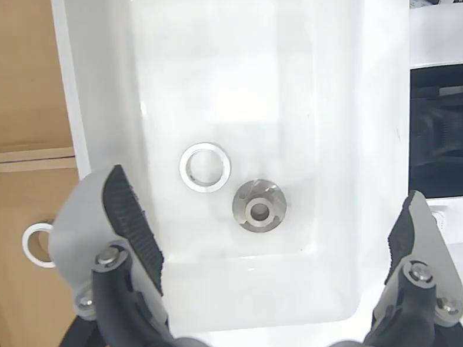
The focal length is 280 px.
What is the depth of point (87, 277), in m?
0.084
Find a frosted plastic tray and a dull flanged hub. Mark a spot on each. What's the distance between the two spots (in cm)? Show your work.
Frosted plastic tray: at (63, 42), depth ≈ 17.2 cm
Dull flanged hub: at (258, 210), depth ≈ 28.5 cm
Difference across the image ≈ 16.9 cm
Depth difference = 28.5 − 17.2 = 11.3 cm
Total distance = √(difference across the image² + depth difference²) = √(16.9² + 11.3²) = 20.3 cm
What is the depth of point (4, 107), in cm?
26.5
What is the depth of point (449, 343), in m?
0.074
